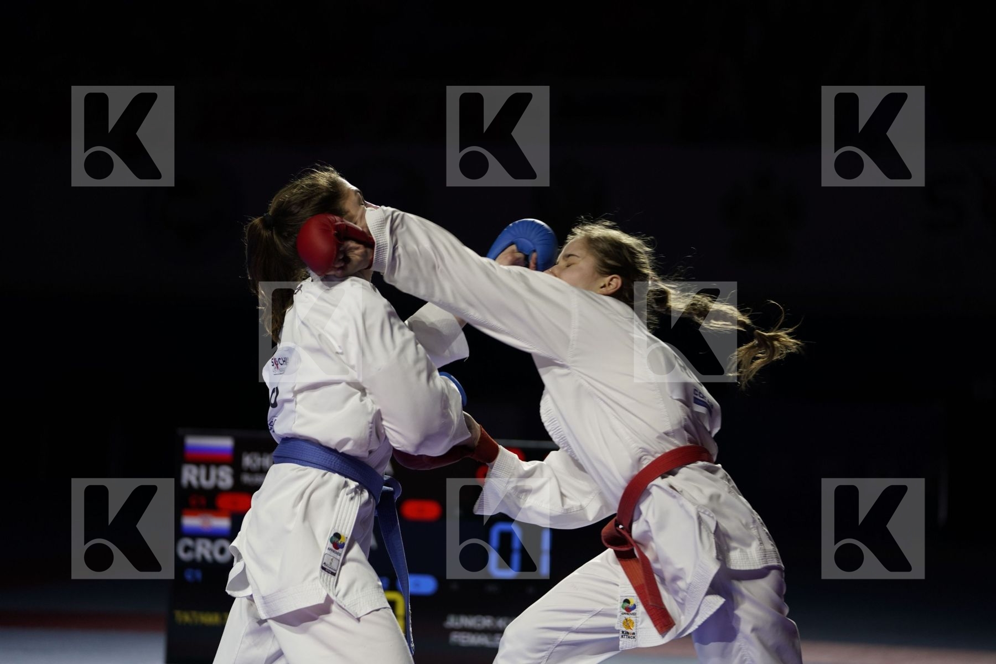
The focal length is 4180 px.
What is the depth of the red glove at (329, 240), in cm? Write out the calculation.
Endpoints: (307, 266), (368, 233)
Real span: about 14.8 cm
Apparent span = sqrt((368 - 307)^2 + (266 - 233)^2) = 69 px
Distance from the camera = focal length * real span / apparent span = 4180 * 14.8 / 69 = 896.6 cm
